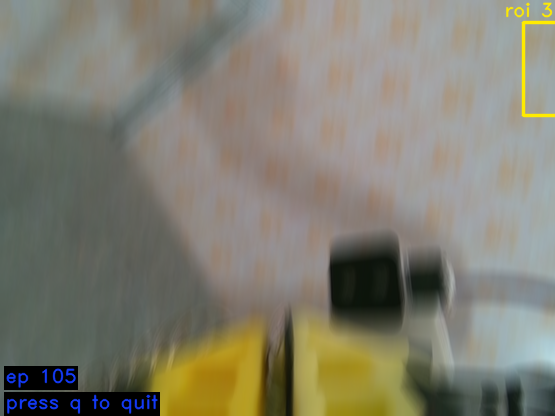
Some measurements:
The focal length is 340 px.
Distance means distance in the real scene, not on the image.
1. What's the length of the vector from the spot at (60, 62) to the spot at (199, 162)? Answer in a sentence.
The distance of the spot at (60, 62) from the spot at (199, 162) is about 27.1cm.
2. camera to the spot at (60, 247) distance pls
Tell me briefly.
The spot at (60, 247) appears at a camera distance of 42.4cm.
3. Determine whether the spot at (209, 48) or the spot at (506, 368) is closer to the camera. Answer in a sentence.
Between the spot at (209, 48) and the spot at (506, 368), the one closer to the camera is the spot at (506, 368).
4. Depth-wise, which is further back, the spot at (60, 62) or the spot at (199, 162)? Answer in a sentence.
When the spot at (60, 62) and the spot at (199, 162) are compared by camera distance, the farther is the spot at (199, 162).
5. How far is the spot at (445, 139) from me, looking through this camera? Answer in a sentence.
The picture puts the spot at (445, 139) at a depth of 53.4cm.
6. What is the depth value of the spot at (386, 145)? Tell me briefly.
The depth of the spot at (386, 145) is 56.2cm.
